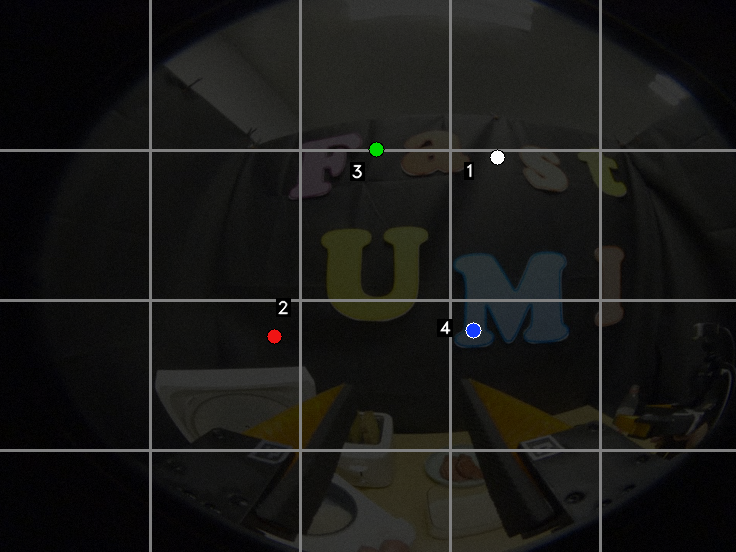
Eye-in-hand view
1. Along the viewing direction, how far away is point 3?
About 0.875 m.
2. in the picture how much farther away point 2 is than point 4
About 0.151 m.
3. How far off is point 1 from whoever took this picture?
About 0.702 m.
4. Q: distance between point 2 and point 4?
About 0.675 m.
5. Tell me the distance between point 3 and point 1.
About 0.475 m.
